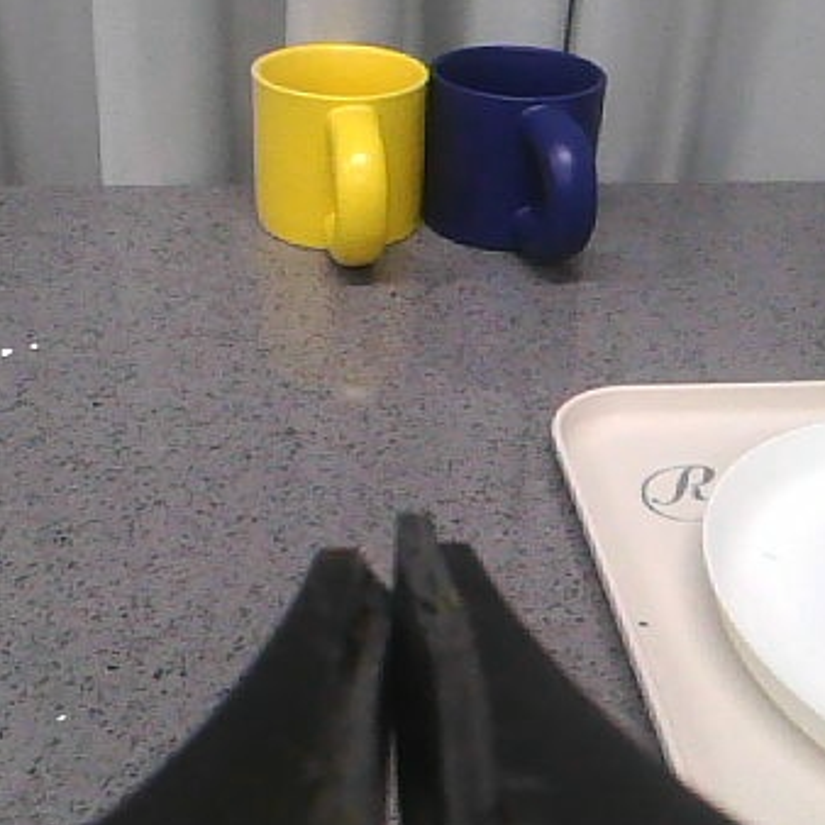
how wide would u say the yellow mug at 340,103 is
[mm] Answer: 84
